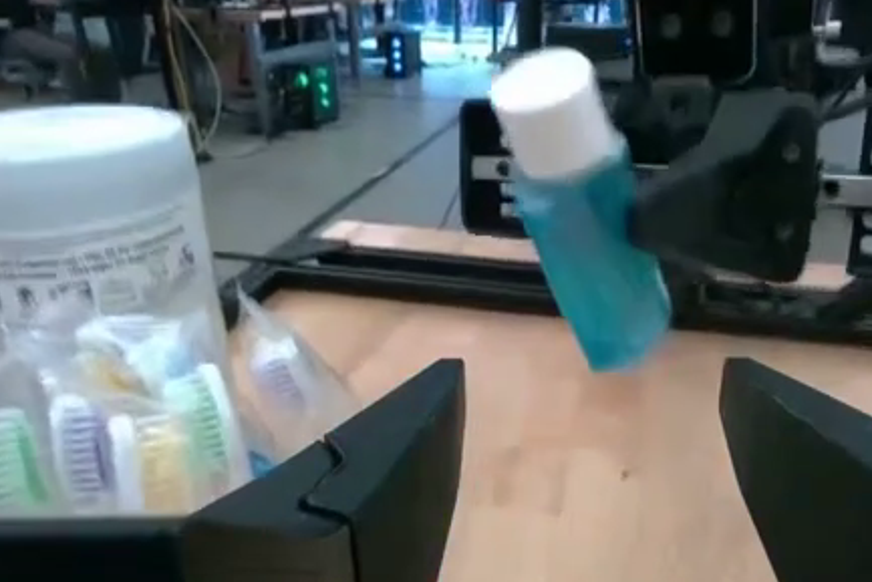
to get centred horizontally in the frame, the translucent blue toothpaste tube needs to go left.
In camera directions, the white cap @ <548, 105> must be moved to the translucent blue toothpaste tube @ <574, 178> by 0.6 cm right, 1.3 cm down and 1.1 cm forward.
